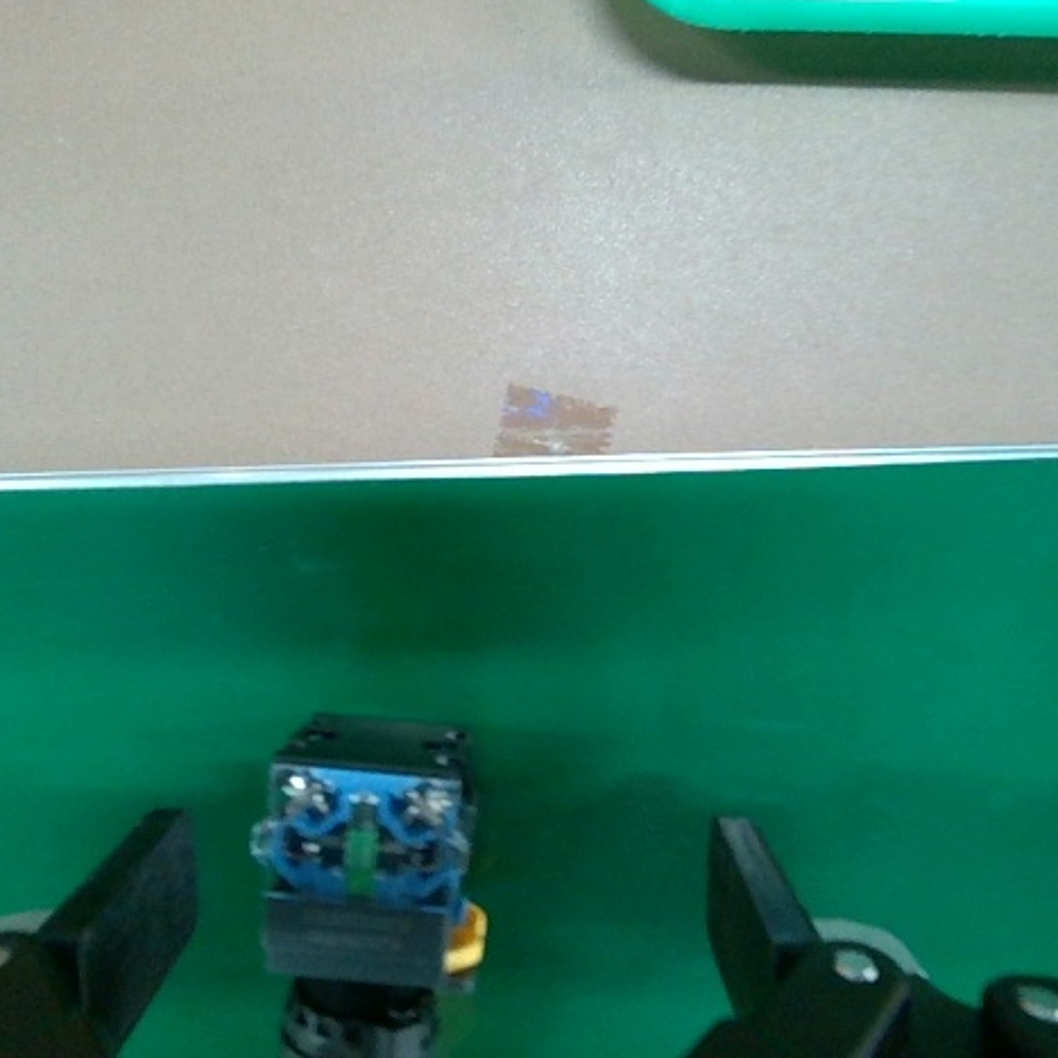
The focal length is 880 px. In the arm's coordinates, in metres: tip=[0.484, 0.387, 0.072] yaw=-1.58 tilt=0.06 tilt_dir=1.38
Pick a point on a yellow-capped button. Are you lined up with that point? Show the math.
Yellow-capped button: at (365, 862)
Going straight down, the gripper lands at: (460, 837)
Gap right in the picture ≈ -0.014 m
Gap up in the picture ≈ 0.005 m, ignoring height (the point only appears below the landing spot because of the viewpoint)
Picture right, in the arm's axes = (cos(yaw), sin(yaw)) = (cos(-1.58), sin(-1.58)) = (-0.009, -1.000)
Picture up, in the arm's axes = (-sin(yaw), cos(yaw)) = (1.000, -0.009)
Move = gap right · picture right + gap up · picture up = -0.014 · (-0.009, -1.000) + 0.005 · (1.000, -0.009) = (0.005, 0.014) m
New position = tip + move = (0.484, 0.387) + (0.005, 0.014) = (0.489, 0.401) m
Distance to move = √(0.005² + 0.014²) = 0.015 m
Lined up (within 0.02 m)? 0.015 < 0.02, so yes
